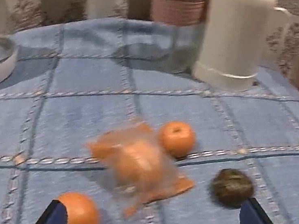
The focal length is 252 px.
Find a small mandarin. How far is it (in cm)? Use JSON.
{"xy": [177, 139], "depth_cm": 25.8}
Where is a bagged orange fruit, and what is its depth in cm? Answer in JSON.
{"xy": [140, 169], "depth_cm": 20.7}
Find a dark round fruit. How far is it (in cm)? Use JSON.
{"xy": [232, 187], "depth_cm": 22.4}
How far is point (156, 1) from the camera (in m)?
0.36
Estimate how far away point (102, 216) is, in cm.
20.8
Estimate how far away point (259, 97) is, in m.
0.40
